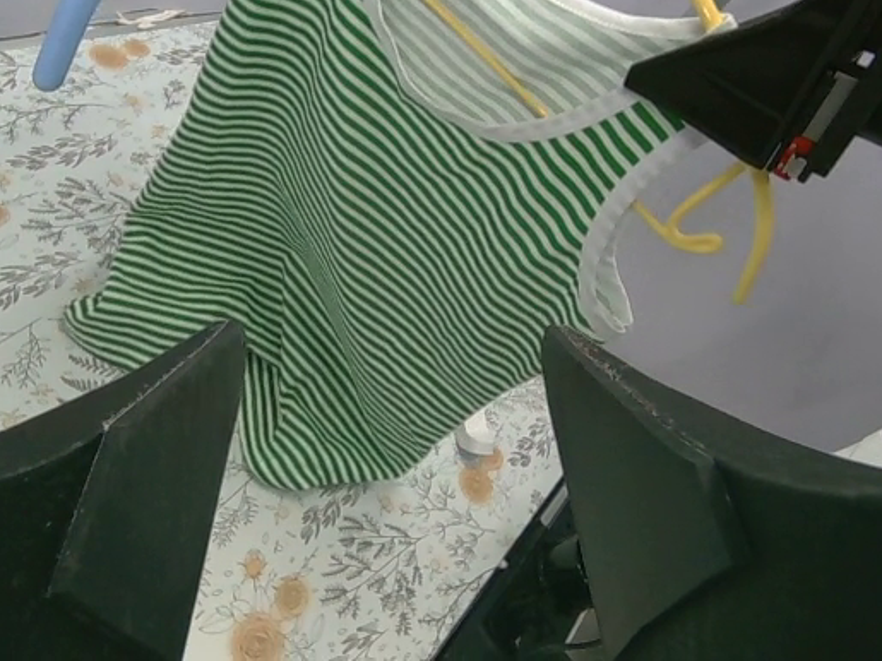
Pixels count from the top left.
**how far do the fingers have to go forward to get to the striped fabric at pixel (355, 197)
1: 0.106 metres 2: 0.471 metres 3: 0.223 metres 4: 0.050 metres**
3

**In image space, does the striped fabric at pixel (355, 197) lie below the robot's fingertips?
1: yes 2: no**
2

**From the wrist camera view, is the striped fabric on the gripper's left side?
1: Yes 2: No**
1

